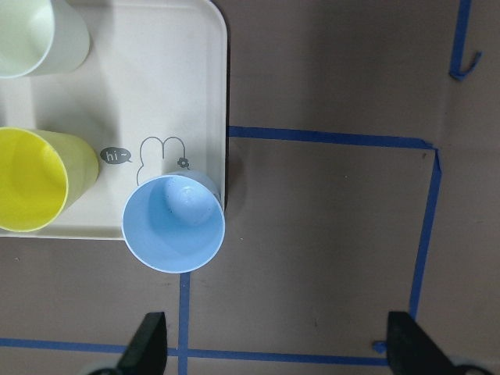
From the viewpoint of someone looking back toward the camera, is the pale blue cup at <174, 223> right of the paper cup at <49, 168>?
no
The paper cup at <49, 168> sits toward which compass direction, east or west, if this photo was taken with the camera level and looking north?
west
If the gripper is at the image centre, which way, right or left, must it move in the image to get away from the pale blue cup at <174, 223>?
right
